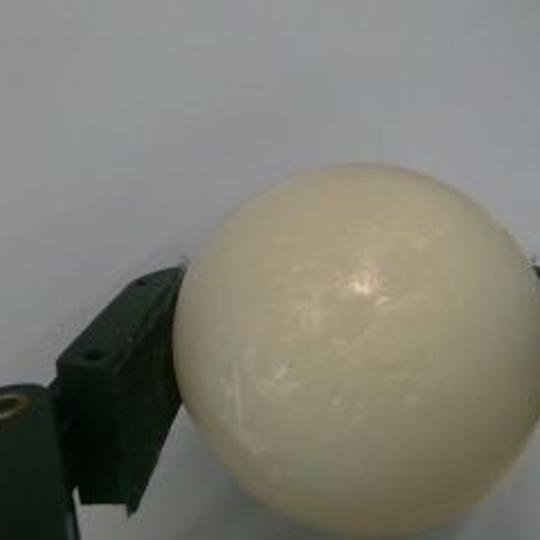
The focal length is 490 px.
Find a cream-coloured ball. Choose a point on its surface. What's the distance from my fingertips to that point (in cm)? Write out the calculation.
Where the fingertips would meet: at (345, 298), depth ≈ 11.2 cm
Cream-coloured ball: at (363, 340), depth ≈ 6.9 cm
Ahead = object depth − fingertip depth = 6.9 − 11.2 = -4.3 cm
Right of the fingertips ≈ -0.2 cm
Down from the fingertips ≈ 0.3 cm
Straight-line distance = √(ahead² + right² + down²) = √((-4.3)² + (-0.2)² + 0.3²) = 4.3 cm
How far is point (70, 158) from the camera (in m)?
0.168
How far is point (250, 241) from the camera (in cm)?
7.9
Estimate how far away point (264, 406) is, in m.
0.068
